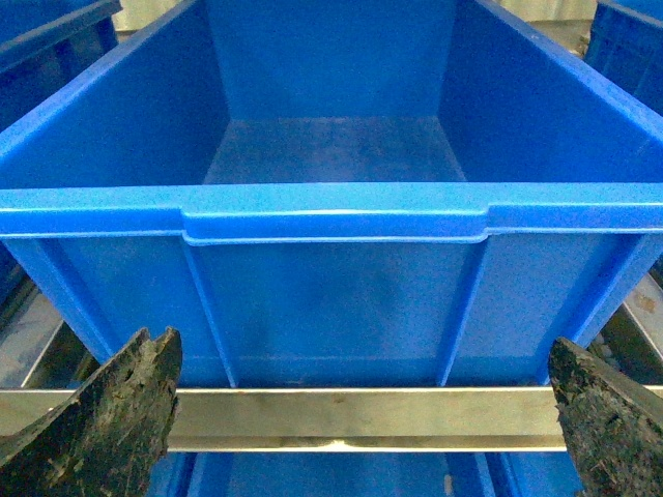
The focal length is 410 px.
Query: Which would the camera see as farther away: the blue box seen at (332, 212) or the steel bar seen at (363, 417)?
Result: The steel bar
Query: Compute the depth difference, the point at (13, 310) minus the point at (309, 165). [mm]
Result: -184mm
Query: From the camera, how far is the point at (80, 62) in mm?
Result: 528mm
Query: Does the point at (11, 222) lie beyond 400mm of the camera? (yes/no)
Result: No
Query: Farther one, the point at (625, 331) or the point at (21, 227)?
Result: The point at (625, 331)
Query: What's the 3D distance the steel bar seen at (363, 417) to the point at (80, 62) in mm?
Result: 560mm
